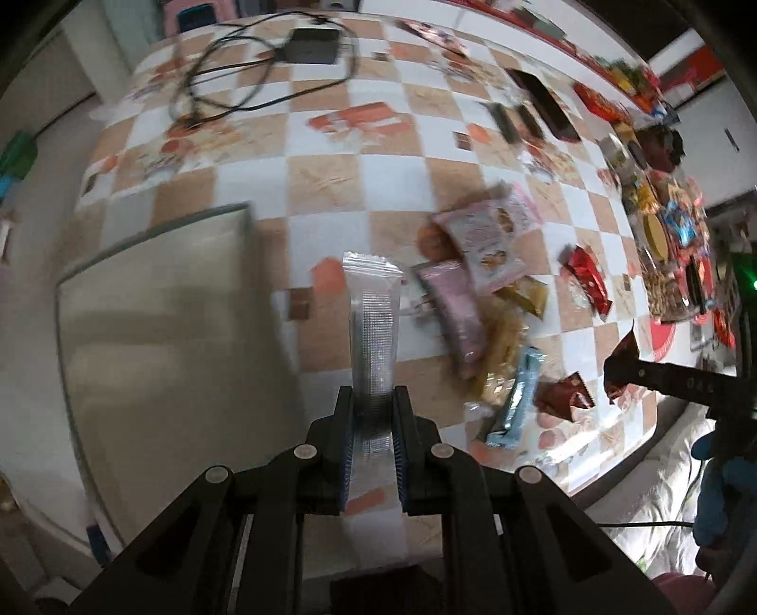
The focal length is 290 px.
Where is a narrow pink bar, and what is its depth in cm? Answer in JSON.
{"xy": [453, 311], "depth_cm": 24.2}
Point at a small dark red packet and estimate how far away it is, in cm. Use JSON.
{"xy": [565, 395], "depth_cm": 23.8}
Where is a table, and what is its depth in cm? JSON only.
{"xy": [321, 174], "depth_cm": 23.6}
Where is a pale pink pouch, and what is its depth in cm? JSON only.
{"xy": [487, 241], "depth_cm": 23.7}
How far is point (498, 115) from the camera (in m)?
0.289
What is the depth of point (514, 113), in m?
0.303
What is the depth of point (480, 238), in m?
0.237
